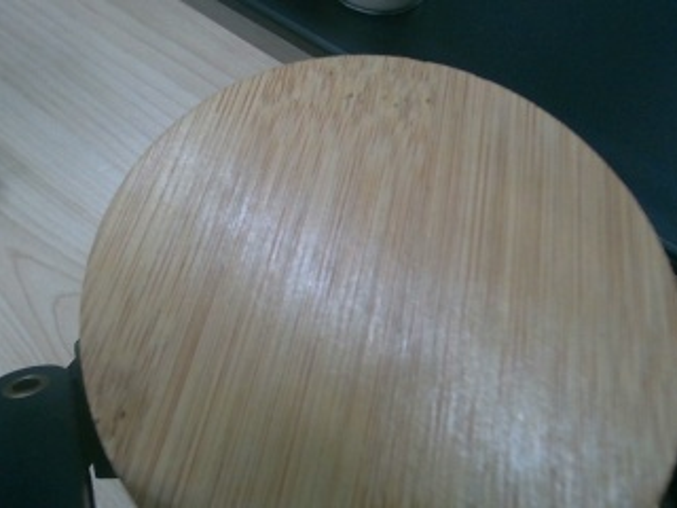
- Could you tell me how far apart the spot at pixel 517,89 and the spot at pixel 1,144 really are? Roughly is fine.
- The spot at pixel 1,144 lies at a distance from the spot at pixel 517,89 of about 0.25 meters.
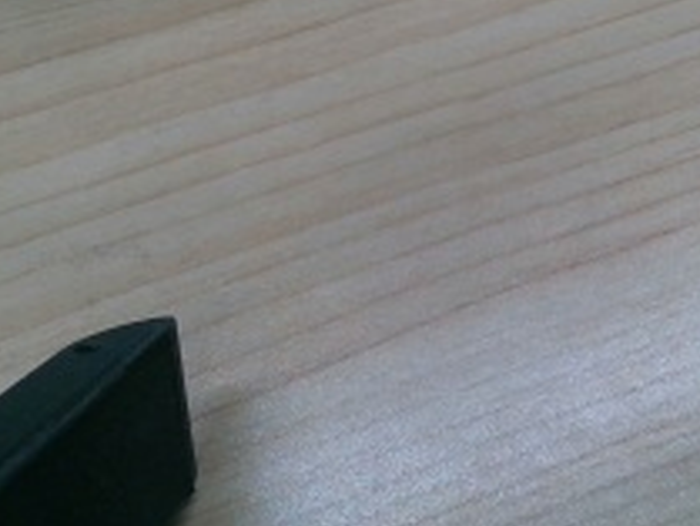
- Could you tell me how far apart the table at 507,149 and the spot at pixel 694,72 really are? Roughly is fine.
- The spot at pixel 694,72 lies at a distance from the table at 507,149 of about 0.04 meters.
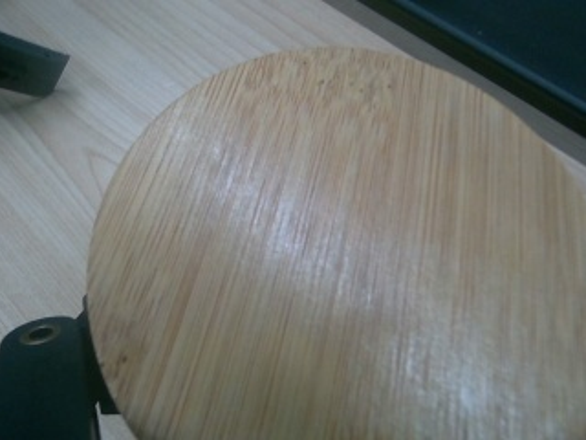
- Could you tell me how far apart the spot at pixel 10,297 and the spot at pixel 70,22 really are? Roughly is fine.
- The spot at pixel 70,22 lies at a distance from the spot at pixel 10,297 of about 0.16 meters.
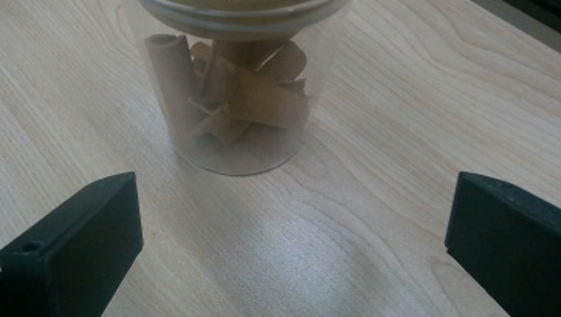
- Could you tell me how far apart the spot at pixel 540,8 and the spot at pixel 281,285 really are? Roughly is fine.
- The spot at pixel 281,285 lies at a distance from the spot at pixel 540,8 of about 0.21 meters.
